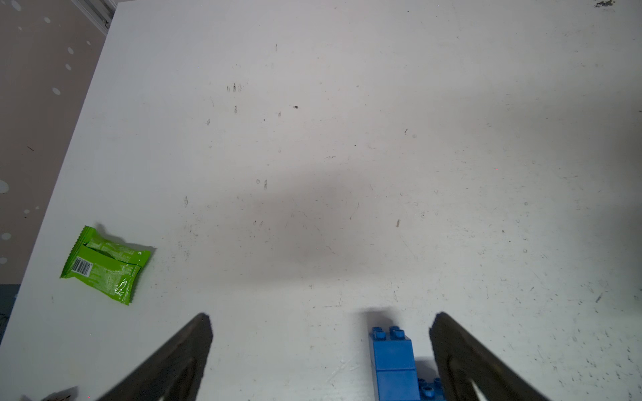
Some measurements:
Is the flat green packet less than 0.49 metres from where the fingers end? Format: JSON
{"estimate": true}
